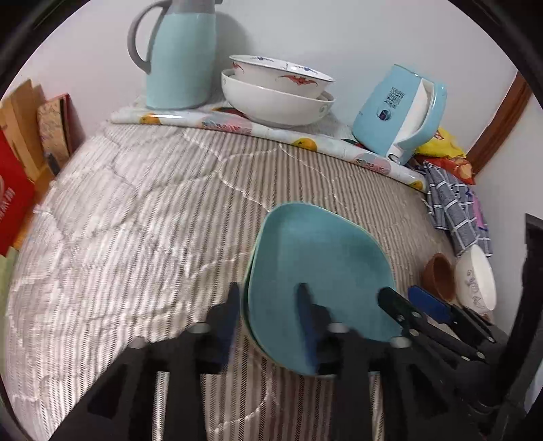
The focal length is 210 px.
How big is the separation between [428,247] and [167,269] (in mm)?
369

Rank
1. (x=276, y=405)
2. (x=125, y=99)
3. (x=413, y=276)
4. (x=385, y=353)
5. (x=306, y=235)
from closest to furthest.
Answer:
(x=385, y=353), (x=276, y=405), (x=306, y=235), (x=413, y=276), (x=125, y=99)

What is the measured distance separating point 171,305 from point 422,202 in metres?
0.450

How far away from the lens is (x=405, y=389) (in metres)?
0.044

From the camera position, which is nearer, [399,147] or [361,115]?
[399,147]

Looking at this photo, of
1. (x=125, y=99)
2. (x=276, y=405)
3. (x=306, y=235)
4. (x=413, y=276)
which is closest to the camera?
(x=276, y=405)

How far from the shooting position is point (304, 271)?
179 mm

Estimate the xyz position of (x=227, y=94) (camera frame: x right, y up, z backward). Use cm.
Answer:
(-6.0, 21.2, -25.5)

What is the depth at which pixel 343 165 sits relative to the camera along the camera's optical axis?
0.308 m

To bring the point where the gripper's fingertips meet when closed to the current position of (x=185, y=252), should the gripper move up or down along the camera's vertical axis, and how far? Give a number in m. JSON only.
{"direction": "up", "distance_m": 0.020}

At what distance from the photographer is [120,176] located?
20.2cm

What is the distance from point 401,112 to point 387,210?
190 mm

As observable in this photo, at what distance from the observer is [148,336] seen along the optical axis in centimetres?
13.4

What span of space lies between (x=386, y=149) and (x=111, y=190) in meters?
0.445

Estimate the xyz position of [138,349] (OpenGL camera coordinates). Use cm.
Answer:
(-5.3, -4.6, -6.4)

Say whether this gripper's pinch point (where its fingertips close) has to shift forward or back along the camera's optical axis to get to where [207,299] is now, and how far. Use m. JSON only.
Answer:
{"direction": "forward", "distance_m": 0.033}

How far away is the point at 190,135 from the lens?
263 millimetres

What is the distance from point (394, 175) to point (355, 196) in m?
0.128

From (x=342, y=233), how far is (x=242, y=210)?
10.6cm

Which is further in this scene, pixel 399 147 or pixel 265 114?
pixel 399 147

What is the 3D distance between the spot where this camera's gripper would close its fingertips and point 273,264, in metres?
0.036

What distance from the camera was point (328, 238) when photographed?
19.8cm

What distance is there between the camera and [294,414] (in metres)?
0.126

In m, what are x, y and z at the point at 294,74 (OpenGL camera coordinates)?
(0.034, 0.213, -0.211)

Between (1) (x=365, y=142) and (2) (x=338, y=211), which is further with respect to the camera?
(1) (x=365, y=142)

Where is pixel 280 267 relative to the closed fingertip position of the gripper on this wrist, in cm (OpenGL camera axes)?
(1.0, 0.9, -3.8)

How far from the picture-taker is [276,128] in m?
0.282
